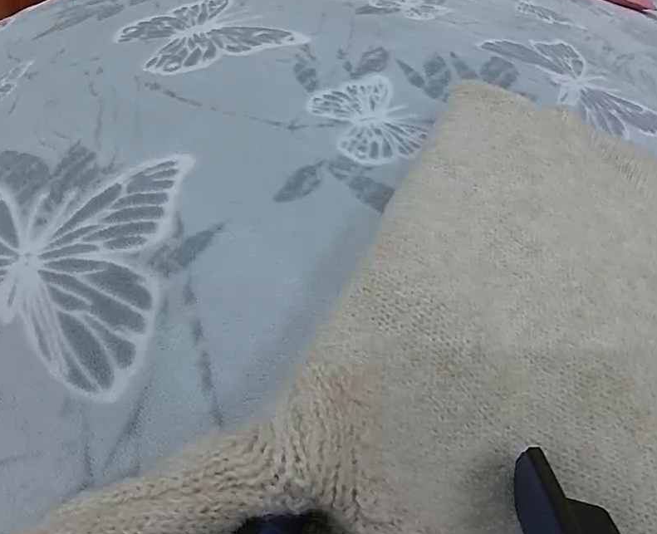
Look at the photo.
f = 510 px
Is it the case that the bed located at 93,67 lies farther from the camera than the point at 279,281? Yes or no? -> Yes
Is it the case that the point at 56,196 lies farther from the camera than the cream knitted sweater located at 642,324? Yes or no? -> Yes
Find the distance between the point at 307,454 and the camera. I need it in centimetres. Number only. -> 10.2
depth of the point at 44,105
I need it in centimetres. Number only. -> 23.6
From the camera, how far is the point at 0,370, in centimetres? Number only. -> 13.0
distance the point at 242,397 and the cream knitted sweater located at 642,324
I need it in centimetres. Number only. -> 11.9
